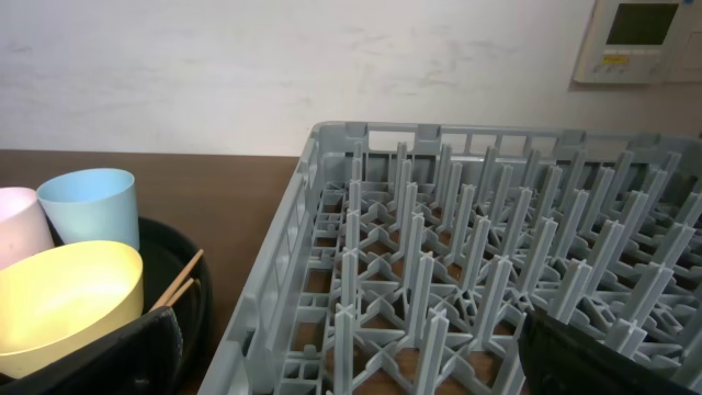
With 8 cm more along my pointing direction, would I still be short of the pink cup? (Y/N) Y
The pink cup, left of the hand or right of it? left
